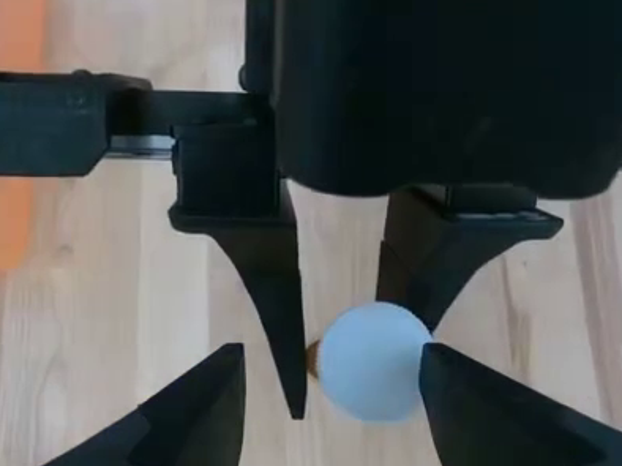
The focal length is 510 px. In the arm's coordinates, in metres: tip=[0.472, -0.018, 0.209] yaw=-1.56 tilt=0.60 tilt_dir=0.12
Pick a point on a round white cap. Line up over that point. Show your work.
Round white cap: pixel (373, 359)
Spot straight below the gripper: (336, 368)
Error right in the image ~ 0.008 m
Error up in the image ~ 0.002 m
Image right, in the arm's axes = (cos(yaw), sin(yaw)) = (cos(-1.56), sin(-1.56)) = (0.011, -1.000)
Image up, in the arm's axes = (-sin(yaw), cos(yaw)) = (1.000, 0.011)
Move = error right * image right + error up * image up = 0.008 * (0.011, -1.000) + 0.002 * (1.000, 0.011) = (0.002, -0.008) m
New position = tip + move = (0.472, -0.018) + (0.002, -0.008) = (0.474, -0.026) m
Length of the move = sqrt(0.002**2 + (-0.008)**2) = 0.008 m
Lined up before moving (within 0.02 m)? 0.008 < 0.02, so yes
